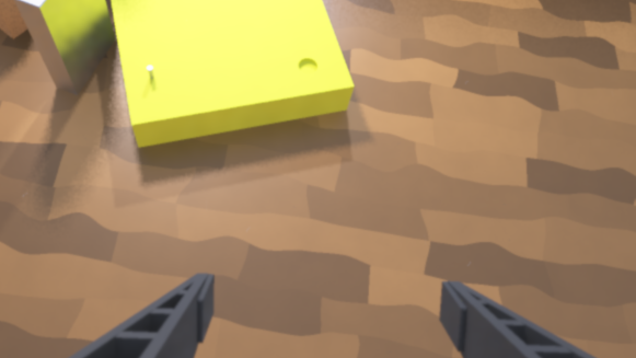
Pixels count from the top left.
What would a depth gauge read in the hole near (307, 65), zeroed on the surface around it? approximately 0.2 in
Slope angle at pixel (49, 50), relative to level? approximately 90°
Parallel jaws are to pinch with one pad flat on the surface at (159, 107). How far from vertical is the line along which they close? approximately 0°
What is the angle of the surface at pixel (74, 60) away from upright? approximately 0°
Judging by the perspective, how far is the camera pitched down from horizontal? approximately 63°
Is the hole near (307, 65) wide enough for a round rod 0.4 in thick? yes
